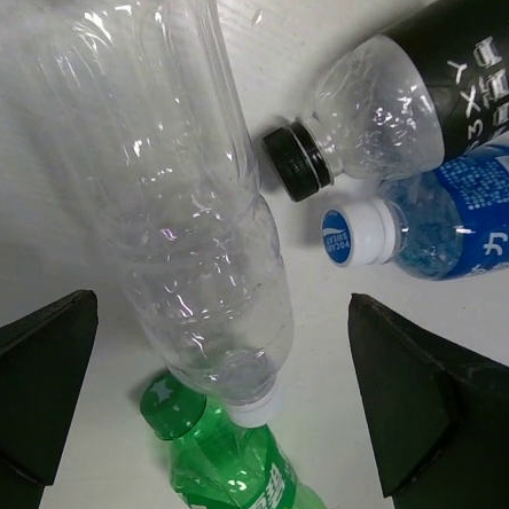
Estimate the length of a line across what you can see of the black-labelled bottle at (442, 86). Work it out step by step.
Physical span ≈ 5.6 cm
Endpoints: (406, 19), (475, 147)
Apparent span = √((475 − 406)² + (147 − 19)²) = 145 px
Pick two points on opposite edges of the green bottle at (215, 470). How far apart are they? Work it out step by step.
Physical span ≈ 6.1 cm
Endpoints: (180, 496), (270, 430)
Apparent span = √((270 − 180)² + (496 − 430)²) = 112 px
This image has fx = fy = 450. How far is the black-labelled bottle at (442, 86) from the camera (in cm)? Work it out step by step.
Distance from the camera = focal length × physical span ÷ apparent span = 450 × 5.6 ÷ 145 = 17.4 cm
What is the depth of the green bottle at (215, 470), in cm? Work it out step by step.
Distance from the camera = focal length × physical span ÷ apparent span = 450 × 6.1 ÷ 112 = 24.5 cm
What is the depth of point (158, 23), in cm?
16.6
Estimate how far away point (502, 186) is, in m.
0.198
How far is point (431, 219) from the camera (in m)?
0.203
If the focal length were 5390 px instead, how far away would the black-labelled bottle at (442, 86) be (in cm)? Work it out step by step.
Distance from the camera = focal length × physical span ÷ apparent span = 5390 × 5.6 ÷ 145 = 208.2 cm
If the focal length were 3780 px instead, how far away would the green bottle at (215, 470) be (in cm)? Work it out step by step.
Distance from the camera = focal length × physical span ÷ apparent span = 3780 × 6.1 ÷ 112 = 205.9 cm
